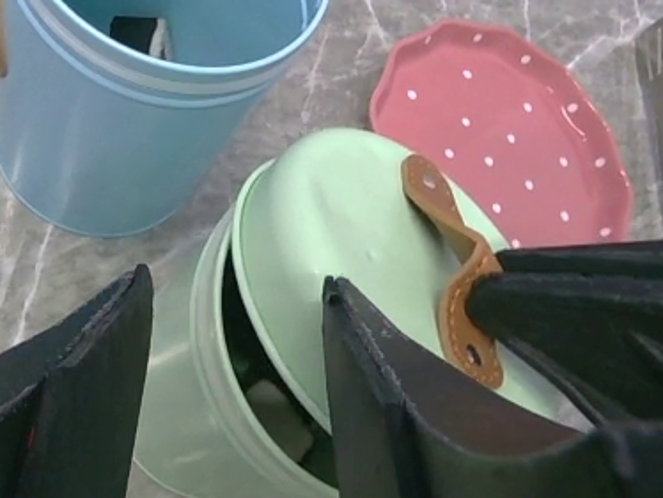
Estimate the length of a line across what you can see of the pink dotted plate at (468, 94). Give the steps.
Real size: about 19.3 cm
Edges: (401, 41), (628, 230)
Size in pixels = sqrt((628 - 401)^2 + (230 - 41)^2) = 295 px
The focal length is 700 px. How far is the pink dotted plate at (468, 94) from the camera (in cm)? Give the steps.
Distance = focal length * real size / size in pixels = 700 * 19.3 / 295 = 45.8 cm
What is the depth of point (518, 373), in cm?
17.7
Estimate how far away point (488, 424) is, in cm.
7.3
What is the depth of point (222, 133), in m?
0.264
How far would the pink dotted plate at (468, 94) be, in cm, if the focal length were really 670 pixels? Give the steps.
Distance = focal length * real size / size in pixels = 670 * 19.3 / 295 = 43.8 cm
